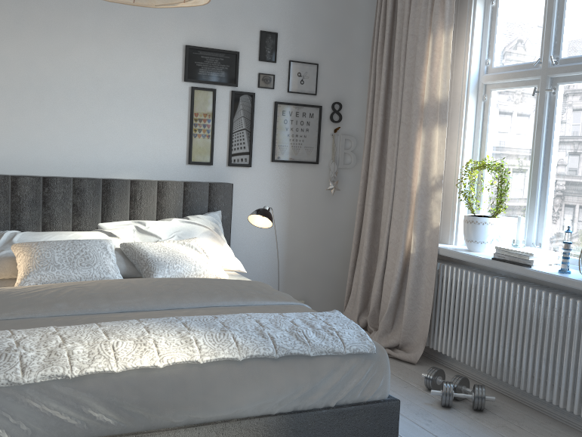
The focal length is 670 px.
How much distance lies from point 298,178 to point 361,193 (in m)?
0.47

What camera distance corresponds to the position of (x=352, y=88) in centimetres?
489

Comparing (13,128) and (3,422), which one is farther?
(13,128)

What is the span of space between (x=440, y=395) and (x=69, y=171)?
8.30 ft

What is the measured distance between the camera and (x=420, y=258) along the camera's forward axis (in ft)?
13.5

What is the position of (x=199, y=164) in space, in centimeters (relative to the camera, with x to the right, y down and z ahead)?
(-60, -36, 444)

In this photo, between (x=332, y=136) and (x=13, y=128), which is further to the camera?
(x=332, y=136)

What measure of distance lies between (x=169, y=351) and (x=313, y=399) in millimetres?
574

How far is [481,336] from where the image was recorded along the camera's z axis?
3.75m

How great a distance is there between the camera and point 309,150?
188 inches

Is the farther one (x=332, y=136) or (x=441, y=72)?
(x=332, y=136)

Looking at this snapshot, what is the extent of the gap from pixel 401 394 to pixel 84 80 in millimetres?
2620

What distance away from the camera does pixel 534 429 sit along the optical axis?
3.23 metres

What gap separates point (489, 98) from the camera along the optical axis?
4055mm

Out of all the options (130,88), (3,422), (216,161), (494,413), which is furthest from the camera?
(216,161)

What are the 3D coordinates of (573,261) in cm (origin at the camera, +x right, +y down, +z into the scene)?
(147, 22, 347)

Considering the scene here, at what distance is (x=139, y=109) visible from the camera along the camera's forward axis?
4249 millimetres

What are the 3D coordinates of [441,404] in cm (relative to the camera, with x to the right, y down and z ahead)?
(78, 96, 344)

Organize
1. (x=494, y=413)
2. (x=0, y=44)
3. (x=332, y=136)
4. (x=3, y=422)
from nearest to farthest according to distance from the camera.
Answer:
(x=3, y=422), (x=494, y=413), (x=0, y=44), (x=332, y=136)

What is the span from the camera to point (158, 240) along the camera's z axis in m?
4.02

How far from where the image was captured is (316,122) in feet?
15.7

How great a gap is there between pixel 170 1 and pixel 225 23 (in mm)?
2889

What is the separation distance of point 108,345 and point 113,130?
7.39 feet
